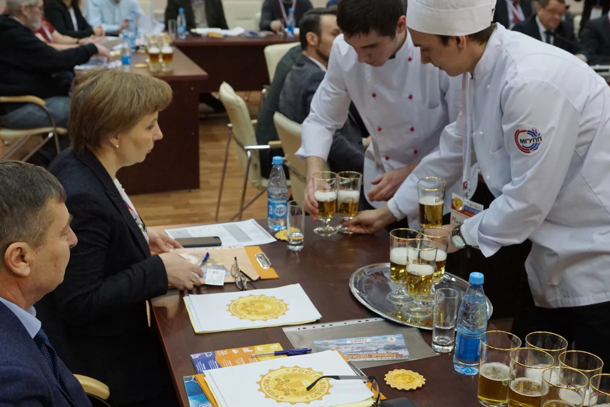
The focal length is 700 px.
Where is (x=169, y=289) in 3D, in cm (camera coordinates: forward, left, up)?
(185, 36, -23)

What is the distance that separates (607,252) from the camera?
1.69 metres

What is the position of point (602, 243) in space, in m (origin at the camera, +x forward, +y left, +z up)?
(1.69, -0.72, -0.10)

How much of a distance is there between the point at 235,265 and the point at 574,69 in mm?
1009

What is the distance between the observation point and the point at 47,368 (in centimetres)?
118

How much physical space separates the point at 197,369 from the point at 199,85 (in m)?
3.64

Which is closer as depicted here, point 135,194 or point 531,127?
point 531,127

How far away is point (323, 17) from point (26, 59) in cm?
220

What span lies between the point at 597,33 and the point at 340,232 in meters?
5.63

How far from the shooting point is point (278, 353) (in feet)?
4.93

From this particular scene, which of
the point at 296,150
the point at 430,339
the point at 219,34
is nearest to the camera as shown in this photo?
the point at 430,339

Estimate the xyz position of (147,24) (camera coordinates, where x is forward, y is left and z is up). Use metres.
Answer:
(6.73, 1.52, 1.73)

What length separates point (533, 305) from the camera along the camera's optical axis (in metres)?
1.93

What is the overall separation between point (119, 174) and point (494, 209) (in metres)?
3.46

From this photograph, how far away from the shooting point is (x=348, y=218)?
2.24 metres

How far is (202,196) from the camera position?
4940 mm

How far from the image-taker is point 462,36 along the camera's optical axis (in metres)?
1.73

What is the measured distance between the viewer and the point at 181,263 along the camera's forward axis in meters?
1.83

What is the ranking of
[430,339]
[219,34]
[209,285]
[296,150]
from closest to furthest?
[430,339] < [209,285] < [296,150] < [219,34]

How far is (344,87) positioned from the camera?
259cm

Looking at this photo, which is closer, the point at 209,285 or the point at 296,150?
the point at 209,285

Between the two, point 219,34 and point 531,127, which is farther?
point 219,34

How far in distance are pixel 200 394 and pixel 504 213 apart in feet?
2.74
